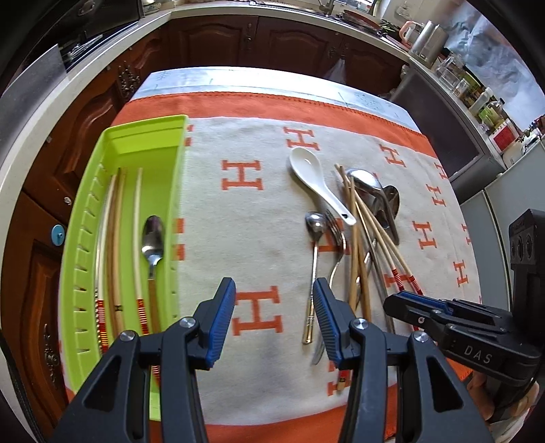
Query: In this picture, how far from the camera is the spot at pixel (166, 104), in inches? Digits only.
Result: 10.4
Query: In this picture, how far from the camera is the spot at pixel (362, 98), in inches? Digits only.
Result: 15.3
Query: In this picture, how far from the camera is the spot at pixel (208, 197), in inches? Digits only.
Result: 8.6
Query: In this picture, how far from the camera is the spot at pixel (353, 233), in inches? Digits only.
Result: 8.4
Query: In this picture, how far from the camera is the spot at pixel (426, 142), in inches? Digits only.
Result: 14.8
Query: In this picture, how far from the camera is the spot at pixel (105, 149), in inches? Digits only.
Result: 7.4
